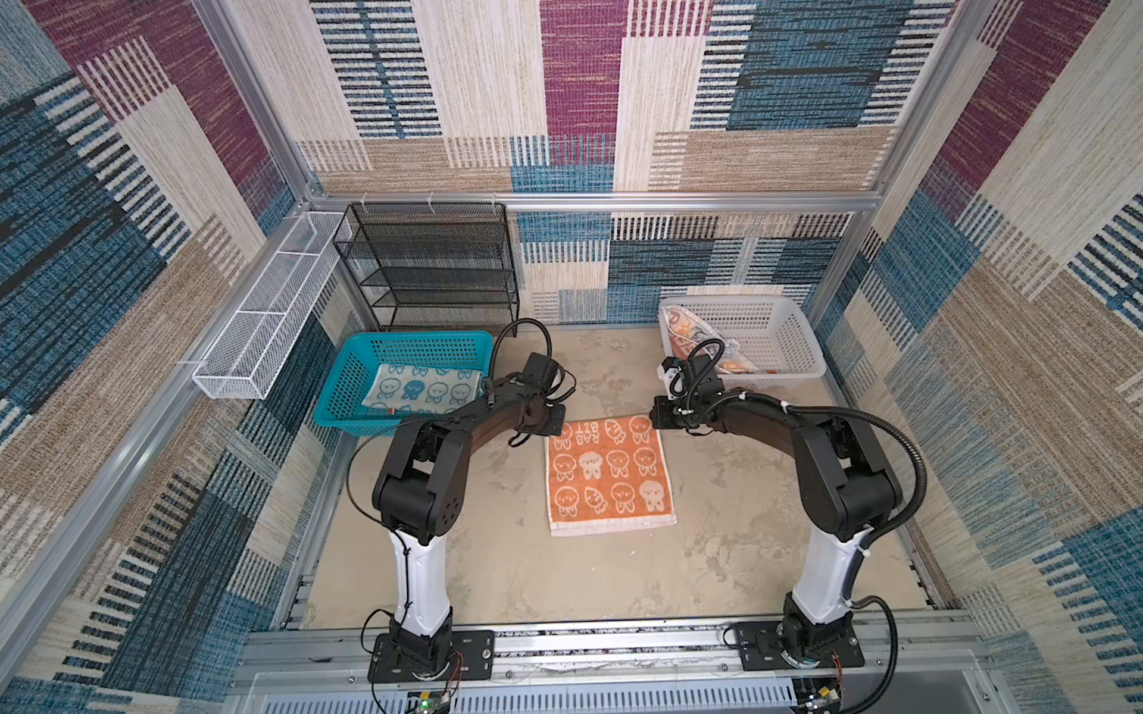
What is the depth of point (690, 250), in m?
1.099
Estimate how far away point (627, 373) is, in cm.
112.7
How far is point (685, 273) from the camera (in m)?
1.151
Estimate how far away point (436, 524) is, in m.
0.524
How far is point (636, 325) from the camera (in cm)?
126.0
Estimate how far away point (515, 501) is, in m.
0.926
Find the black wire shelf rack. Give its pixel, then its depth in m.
(418, 266), 1.115 m
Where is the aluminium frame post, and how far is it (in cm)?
(820, 310), 120.3 cm
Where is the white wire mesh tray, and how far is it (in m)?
(288, 286), 0.830 m
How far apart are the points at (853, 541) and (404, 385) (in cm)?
94.2
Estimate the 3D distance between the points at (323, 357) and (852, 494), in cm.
103.0
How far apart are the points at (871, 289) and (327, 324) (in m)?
1.232
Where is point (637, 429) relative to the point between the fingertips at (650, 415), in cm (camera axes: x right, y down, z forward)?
-2.9, 3.0, 0.0
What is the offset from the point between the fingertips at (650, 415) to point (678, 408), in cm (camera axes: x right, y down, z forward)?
3.1, -2.7, -13.1
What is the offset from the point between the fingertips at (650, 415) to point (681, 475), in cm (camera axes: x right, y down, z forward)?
5.5, 11.9, -5.5
